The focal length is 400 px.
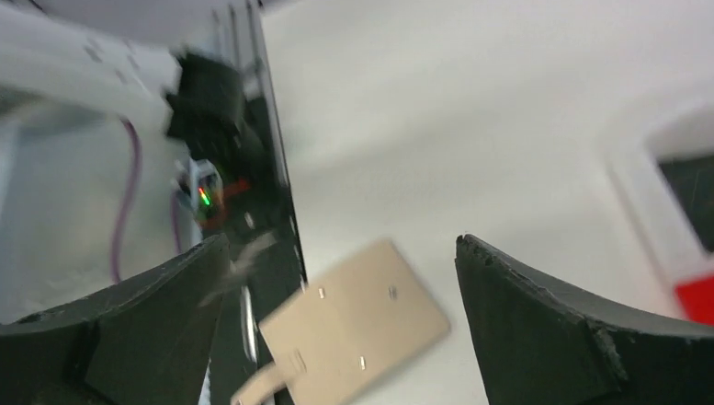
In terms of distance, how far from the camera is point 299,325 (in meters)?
0.388

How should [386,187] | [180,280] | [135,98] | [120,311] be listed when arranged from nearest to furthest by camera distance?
[120,311]
[180,280]
[135,98]
[386,187]

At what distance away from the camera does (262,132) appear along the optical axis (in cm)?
49.8

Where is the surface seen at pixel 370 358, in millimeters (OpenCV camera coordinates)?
(12, 140, 359)

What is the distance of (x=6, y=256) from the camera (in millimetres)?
538

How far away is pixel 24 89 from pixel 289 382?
33.8cm

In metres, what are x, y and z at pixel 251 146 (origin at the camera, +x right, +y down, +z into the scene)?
(-0.118, -0.062, 0.439)

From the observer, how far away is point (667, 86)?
0.387 meters

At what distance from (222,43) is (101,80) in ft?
1.050

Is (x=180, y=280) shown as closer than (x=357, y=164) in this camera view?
Yes

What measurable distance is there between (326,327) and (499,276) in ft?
0.982

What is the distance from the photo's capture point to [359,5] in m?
0.552

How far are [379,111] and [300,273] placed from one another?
208 mm

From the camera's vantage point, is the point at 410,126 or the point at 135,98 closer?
the point at 135,98

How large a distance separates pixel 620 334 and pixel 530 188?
34.7 cm

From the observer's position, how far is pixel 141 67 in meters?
0.340

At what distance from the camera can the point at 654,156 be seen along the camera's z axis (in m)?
0.343

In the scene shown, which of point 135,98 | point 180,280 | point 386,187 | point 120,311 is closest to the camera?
point 120,311

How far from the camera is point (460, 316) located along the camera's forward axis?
13.92 inches

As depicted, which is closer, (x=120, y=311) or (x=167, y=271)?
(x=120, y=311)

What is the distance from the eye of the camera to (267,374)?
37.4 cm

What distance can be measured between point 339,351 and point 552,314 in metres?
0.316

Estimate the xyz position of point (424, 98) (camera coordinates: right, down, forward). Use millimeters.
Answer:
(77, -120, 459)
